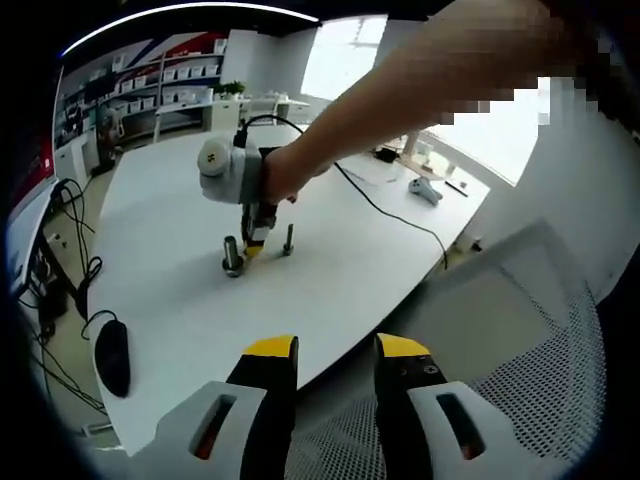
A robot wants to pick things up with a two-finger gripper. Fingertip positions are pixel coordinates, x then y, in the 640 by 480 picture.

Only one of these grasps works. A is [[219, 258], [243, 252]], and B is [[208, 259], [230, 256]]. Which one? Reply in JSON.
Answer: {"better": "A", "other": "finger_hits_object"}

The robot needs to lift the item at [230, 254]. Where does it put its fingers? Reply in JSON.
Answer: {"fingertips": [[213, 255], [249, 253]]}

